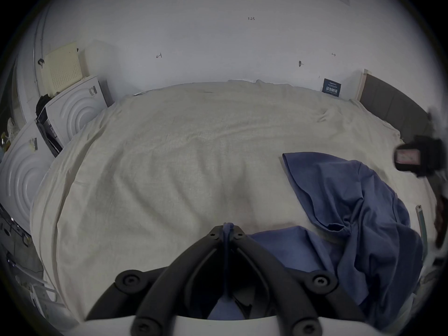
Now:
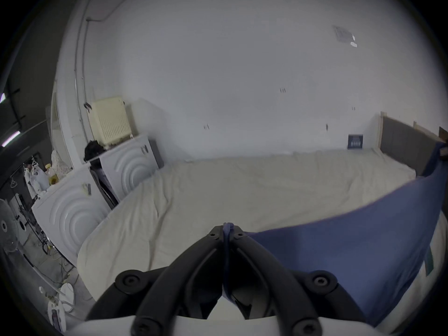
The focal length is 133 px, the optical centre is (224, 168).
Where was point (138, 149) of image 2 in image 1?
[86, 91]
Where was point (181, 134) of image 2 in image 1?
[132, 67]
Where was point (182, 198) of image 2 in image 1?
[114, 124]
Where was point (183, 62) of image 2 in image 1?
out of view
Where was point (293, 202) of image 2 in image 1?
[246, 113]
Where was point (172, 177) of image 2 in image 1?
[114, 110]
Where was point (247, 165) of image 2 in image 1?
[198, 87]
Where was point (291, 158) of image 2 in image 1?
[252, 84]
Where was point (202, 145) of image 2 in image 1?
[153, 77]
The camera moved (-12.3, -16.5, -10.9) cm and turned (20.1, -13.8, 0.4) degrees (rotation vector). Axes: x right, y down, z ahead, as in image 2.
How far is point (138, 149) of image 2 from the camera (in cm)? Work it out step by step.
In image 1: (86, 91)
Lens distortion: too large to triangulate
Estimated depth ~ 103.3 cm
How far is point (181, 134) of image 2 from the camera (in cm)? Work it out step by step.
In image 1: (132, 67)
Lens distortion: too large to triangulate
Estimated depth ~ 118.6 cm
